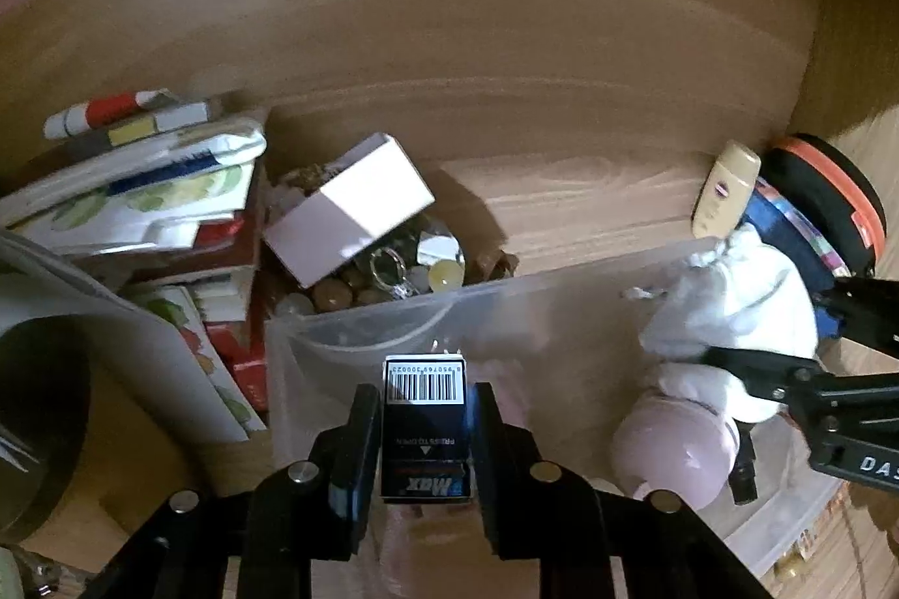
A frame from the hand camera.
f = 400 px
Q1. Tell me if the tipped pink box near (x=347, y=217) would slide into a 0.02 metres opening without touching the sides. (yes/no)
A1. no

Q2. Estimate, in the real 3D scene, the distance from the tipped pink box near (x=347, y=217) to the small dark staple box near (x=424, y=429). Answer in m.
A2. 0.094 metres

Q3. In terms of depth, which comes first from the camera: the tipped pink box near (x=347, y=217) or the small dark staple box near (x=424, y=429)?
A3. the small dark staple box

